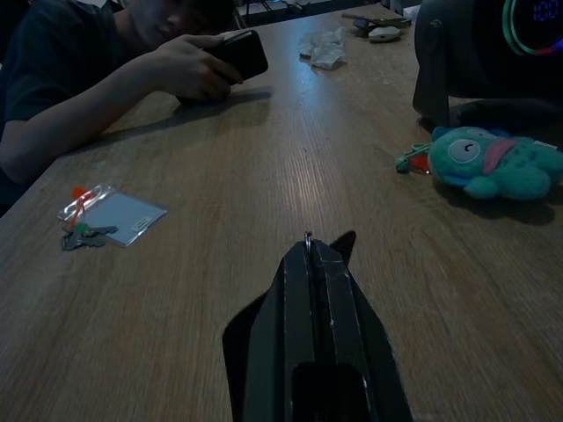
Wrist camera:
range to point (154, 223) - 33.2 cm
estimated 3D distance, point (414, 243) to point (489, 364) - 9.6 cm
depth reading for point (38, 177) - 51.5 cm
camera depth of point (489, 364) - 18.0 cm
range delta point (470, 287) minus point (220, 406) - 3.2 cm
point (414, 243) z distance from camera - 25.7 cm
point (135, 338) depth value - 23.1 cm
